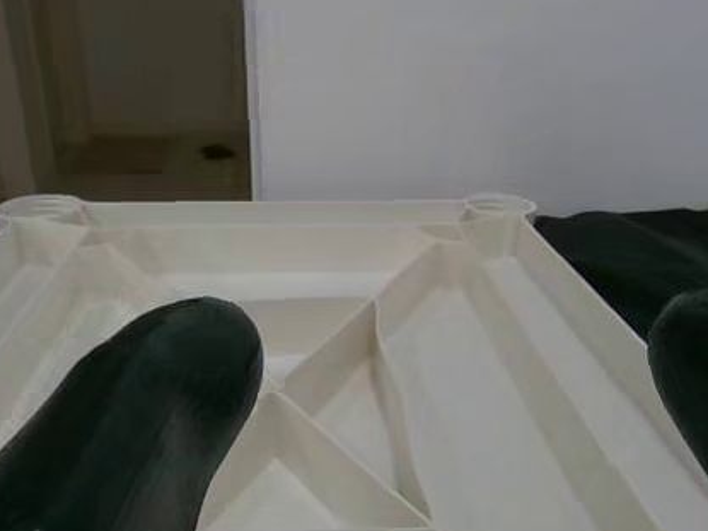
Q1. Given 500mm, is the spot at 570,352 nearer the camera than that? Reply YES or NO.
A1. YES.

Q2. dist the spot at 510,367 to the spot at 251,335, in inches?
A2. roughly 10.2in

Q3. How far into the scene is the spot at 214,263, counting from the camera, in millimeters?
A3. 457mm or so.

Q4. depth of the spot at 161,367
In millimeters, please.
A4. About 77mm from the camera.

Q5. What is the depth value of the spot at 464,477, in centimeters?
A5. About 26.6cm.

